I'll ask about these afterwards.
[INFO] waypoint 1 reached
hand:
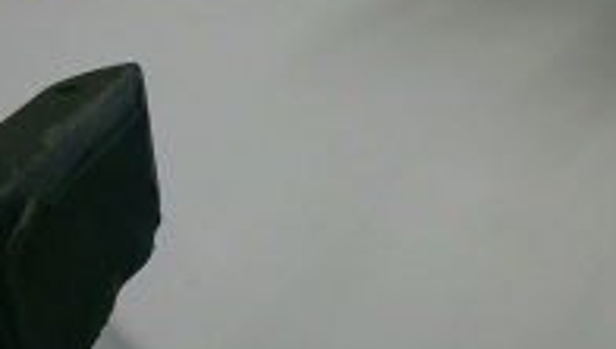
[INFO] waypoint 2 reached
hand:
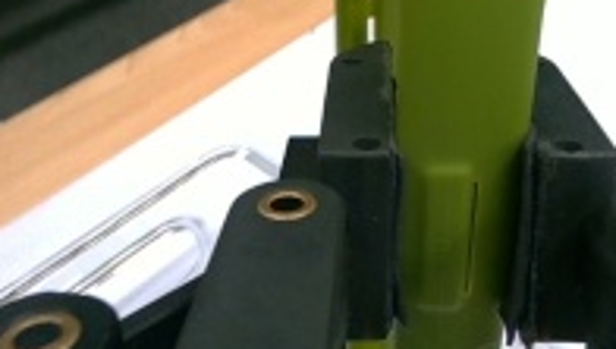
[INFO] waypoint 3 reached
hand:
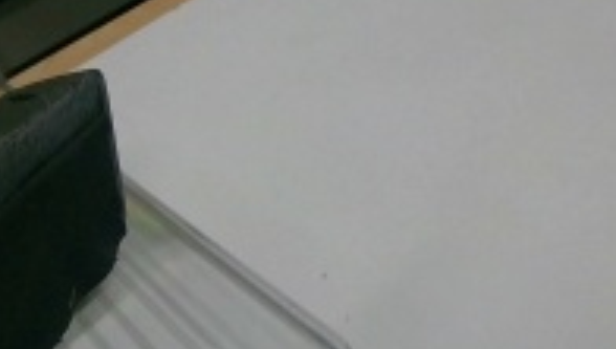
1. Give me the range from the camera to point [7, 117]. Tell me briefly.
That's 8.2 cm.
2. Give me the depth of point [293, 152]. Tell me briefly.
It's roughly 29.8 cm from the lens.
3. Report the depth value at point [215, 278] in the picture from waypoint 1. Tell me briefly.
It's 23.3 cm away.
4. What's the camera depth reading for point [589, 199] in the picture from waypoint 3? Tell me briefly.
Estimated at 22.0 cm.
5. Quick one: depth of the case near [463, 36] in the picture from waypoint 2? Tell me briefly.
Roughly 7.6 cm.
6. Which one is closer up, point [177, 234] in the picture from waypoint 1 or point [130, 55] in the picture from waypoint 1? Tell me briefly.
Pretty sure it's point [177, 234] in the picture from waypoint 1.
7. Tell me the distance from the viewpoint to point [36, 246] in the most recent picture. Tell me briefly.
Maybe 7.8 cm.
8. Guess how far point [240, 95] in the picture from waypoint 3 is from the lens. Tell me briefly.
Its depth is about 35.3 cm.
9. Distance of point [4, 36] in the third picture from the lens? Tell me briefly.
170.2 cm or so.
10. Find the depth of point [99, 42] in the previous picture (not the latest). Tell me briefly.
It's about 167.2 cm away.
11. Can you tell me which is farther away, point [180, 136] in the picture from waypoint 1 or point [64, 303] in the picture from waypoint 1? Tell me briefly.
Point [180, 136] in the picture from waypoint 1 is more distant.
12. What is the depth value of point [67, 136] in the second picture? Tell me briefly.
Maybe 39.2 cm.
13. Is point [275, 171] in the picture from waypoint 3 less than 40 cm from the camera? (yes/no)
yes
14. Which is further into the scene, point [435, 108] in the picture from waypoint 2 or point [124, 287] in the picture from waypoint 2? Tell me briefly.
Point [124, 287] in the picture from waypoint 2.
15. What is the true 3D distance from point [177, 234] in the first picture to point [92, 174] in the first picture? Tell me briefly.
About 16.8 cm, straight-line.
